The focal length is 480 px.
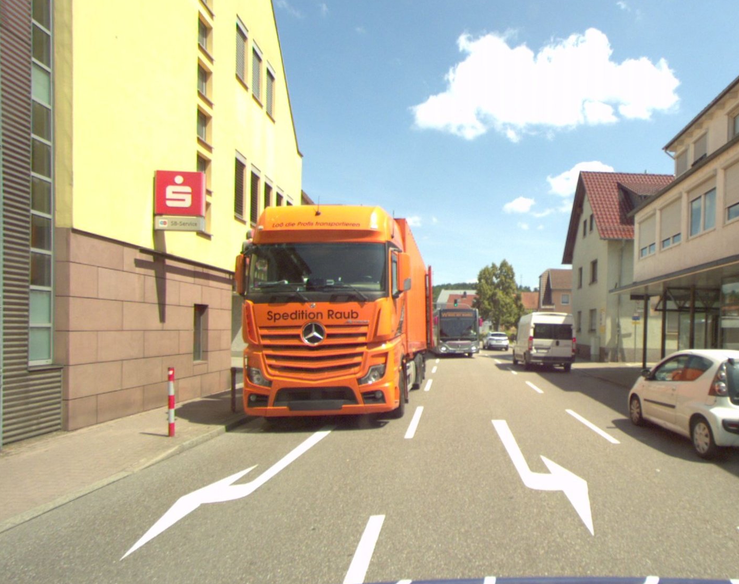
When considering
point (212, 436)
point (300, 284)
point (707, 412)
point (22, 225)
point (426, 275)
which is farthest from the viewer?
point (426, 275)

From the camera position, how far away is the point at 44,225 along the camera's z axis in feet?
27.1

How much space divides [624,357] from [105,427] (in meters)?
22.7

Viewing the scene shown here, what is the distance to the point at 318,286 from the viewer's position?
33.8 feet

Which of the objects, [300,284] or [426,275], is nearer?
[300,284]

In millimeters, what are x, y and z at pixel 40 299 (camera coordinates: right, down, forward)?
(-4354, 173, 8133)

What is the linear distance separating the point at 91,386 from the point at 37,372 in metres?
0.80

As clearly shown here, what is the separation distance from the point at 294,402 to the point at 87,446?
2.78 metres

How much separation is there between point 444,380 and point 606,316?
1233cm

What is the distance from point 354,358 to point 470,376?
1049cm

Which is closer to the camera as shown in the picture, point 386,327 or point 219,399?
point 386,327

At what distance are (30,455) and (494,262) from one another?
62.3m

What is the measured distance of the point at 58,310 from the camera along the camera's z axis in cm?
822

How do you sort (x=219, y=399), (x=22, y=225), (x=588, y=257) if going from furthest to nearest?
(x=588, y=257), (x=219, y=399), (x=22, y=225)

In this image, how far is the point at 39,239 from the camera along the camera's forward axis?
8.34 m

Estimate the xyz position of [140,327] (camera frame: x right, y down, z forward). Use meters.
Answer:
(-3.86, 0.70, 9.91)

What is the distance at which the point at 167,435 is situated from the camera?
27.9 feet

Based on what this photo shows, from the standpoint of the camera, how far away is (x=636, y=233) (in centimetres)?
1887

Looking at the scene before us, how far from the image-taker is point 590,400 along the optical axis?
1149 cm

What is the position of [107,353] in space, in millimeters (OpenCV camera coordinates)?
(-4012, 1056, 9062)

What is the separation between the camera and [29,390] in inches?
304

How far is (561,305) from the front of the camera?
2171 inches

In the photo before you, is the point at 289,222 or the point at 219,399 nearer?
the point at 289,222
